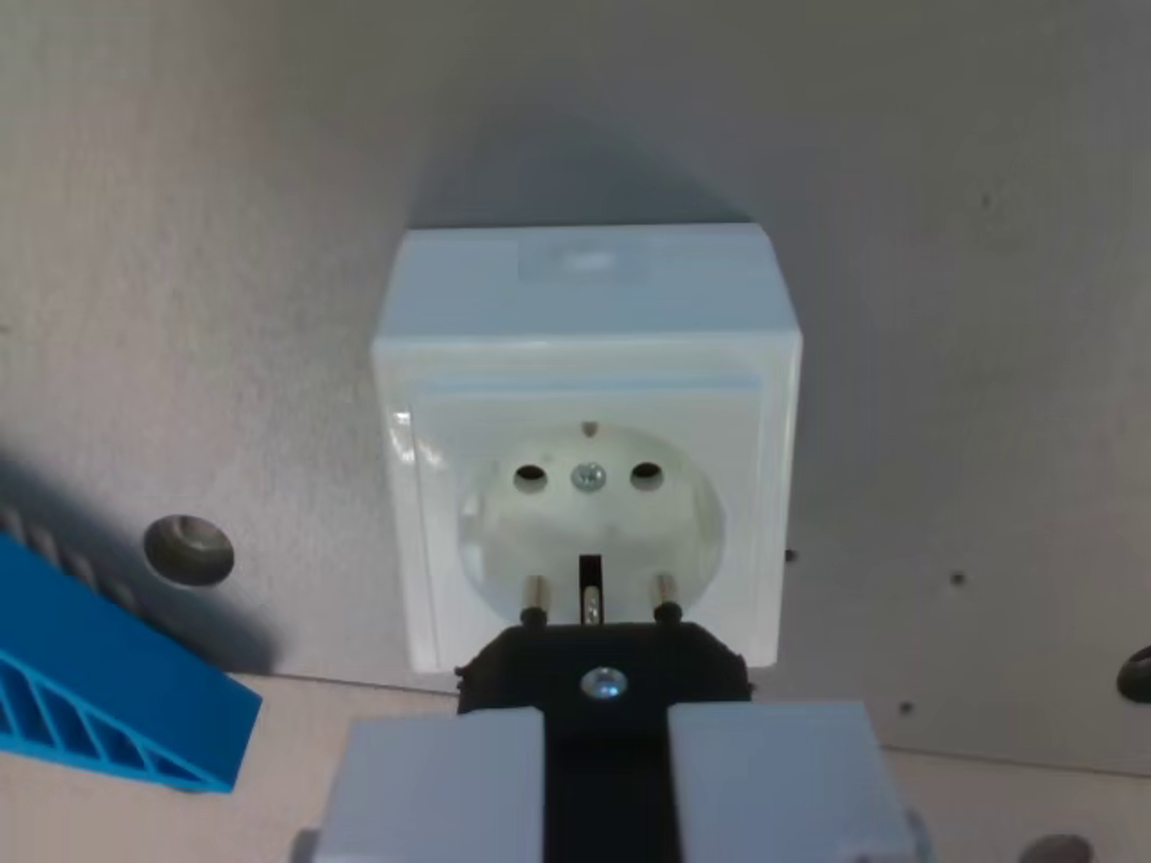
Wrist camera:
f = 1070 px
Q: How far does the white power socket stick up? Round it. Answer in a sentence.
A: The white power socket stands 5 cm high.
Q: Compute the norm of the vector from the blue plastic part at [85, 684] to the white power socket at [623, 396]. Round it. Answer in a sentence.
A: Between the blue plastic part at [85, 684] and the white power socket at [623, 396], the distance is 12 cm.
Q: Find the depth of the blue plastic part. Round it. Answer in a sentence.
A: The blue plastic part sits 21 cm from the camera.
